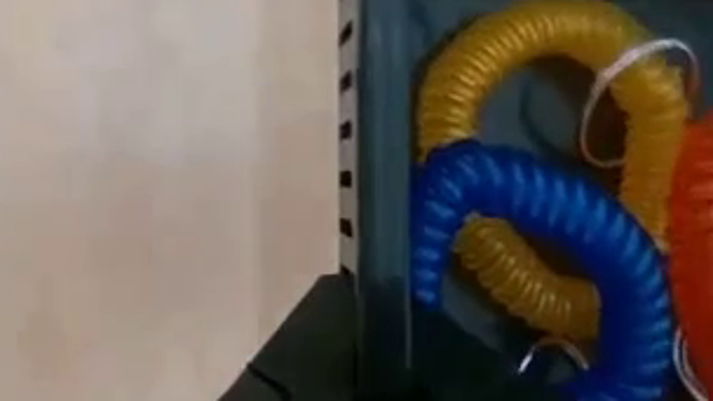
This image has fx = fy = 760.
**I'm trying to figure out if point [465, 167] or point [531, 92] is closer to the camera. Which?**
Point [465, 167]

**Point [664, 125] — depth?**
184mm

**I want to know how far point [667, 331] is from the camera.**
162mm

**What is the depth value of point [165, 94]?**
307mm

